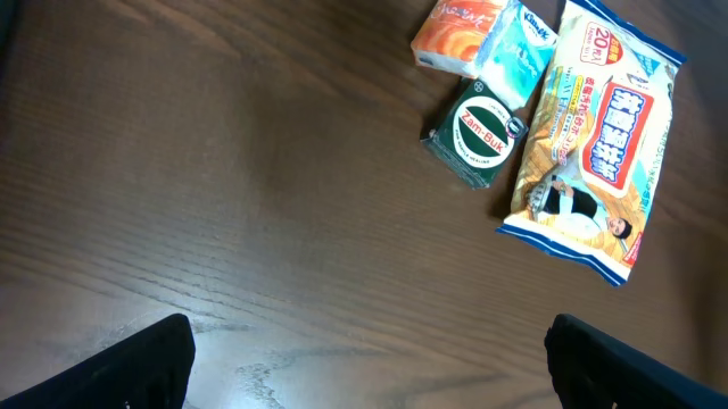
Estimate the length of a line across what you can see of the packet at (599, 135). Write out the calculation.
Real size ≈ 21.7 cm
Opposite edges: (563, 257), (632, 26)
Apparent size = √((632 - 563)² + (257 - 26)²) = 241 px
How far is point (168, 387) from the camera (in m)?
0.085
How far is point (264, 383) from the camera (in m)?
0.267
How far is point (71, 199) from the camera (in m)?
0.233
